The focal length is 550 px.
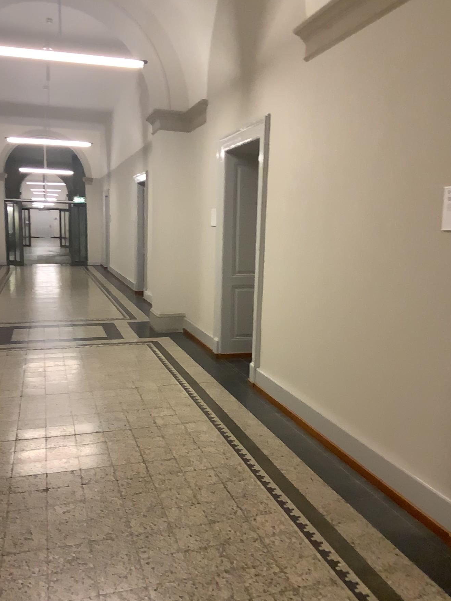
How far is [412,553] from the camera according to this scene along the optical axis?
2589 millimetres

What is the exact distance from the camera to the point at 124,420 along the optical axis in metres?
4.21

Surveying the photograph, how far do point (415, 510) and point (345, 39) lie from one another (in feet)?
9.78

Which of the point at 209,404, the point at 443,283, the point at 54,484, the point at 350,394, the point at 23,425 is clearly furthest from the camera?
the point at 209,404

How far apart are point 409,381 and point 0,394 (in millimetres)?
3418

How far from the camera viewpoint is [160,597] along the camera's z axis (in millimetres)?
2247

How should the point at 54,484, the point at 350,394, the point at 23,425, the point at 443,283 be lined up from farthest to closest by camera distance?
the point at 23,425 > the point at 350,394 > the point at 54,484 > the point at 443,283

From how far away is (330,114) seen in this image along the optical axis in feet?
12.7

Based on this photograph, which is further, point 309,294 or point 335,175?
point 309,294

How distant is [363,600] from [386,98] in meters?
2.64

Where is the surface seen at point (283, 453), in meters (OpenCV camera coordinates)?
(0.40, 1.04, 3.70)

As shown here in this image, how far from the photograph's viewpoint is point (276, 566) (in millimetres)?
2456

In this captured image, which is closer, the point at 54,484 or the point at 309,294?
the point at 54,484

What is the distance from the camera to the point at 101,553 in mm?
2523

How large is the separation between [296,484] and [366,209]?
1.75m

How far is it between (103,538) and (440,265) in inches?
84.9

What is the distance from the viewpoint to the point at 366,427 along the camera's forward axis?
3467 mm

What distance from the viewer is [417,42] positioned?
9.68 ft

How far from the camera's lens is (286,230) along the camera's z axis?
460cm

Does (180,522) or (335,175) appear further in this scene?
(335,175)

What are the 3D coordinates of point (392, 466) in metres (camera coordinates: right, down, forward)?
(0.97, 0.96, 3.16)

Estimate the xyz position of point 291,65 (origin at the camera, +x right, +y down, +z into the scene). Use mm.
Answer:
(544, -1939, 4501)

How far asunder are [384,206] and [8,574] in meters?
2.72
